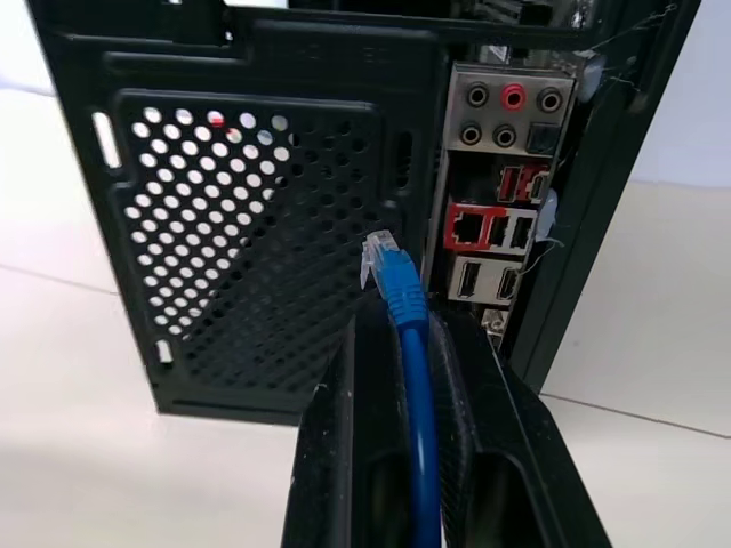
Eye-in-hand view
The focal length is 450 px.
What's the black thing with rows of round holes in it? a computer case panel
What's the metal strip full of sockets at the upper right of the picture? computer's rear I/O panel
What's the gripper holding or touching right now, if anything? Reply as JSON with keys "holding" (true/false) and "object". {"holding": true, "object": "blue network cable"}
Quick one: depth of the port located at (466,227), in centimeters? 16.4
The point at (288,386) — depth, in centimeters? 22.2
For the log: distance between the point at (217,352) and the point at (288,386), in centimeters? 3.8
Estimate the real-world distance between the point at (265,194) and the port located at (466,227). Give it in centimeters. 7.4
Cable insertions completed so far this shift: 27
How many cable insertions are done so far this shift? 27 insertions
